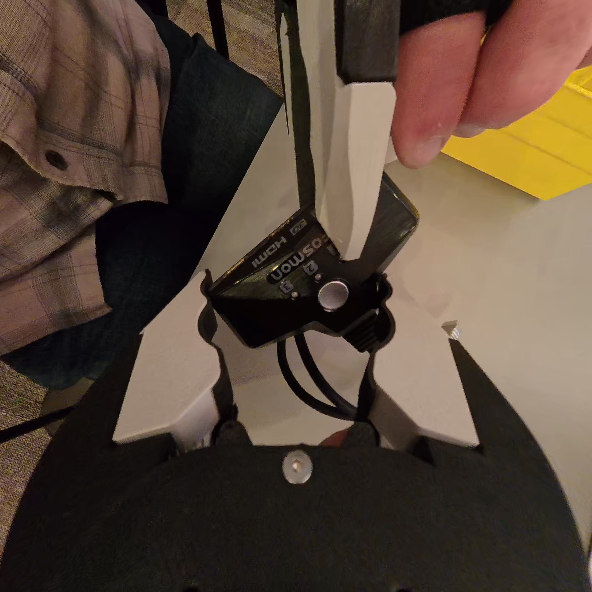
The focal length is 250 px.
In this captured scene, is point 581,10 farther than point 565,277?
No

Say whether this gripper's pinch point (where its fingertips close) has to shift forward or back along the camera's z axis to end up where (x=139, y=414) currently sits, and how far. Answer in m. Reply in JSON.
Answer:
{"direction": "back", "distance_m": 0.091}

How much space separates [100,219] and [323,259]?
255 mm

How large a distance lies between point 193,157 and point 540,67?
0.299 meters

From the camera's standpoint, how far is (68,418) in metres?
0.062

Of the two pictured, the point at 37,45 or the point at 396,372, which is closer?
the point at 396,372

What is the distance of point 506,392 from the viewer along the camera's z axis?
248mm

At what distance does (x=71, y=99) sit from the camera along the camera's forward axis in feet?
0.559

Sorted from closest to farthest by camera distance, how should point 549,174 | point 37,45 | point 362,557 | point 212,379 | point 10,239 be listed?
point 362,557, point 212,379, point 37,45, point 10,239, point 549,174

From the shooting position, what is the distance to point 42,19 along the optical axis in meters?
0.142

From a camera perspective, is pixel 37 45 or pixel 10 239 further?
pixel 10 239

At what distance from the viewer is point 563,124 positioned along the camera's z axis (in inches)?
7.95

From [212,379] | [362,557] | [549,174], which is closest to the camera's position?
[362,557]

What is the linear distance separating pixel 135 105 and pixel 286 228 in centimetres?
25.3

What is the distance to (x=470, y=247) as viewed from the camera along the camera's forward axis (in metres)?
0.267

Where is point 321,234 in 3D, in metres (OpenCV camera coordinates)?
(0.010, -0.025, 0.100)

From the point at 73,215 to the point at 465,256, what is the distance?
1.191ft

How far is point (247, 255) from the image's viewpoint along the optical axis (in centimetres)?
10.4

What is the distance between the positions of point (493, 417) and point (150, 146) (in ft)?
1.062

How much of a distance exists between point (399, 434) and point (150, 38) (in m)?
0.381

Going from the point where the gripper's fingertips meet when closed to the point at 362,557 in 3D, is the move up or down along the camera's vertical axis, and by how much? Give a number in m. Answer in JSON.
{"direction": "down", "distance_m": 0.056}

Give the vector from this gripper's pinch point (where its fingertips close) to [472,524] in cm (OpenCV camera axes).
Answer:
(3.0, 5.3, -11.0)

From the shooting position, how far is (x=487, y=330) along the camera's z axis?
25.6 cm

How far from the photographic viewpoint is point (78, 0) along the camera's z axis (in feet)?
0.575

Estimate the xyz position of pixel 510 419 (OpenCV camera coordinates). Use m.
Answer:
(0.054, 0.031, 0.063)

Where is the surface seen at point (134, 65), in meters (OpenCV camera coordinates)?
(-0.152, -0.218, 0.235)

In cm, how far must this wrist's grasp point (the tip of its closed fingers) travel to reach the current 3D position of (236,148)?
21.9
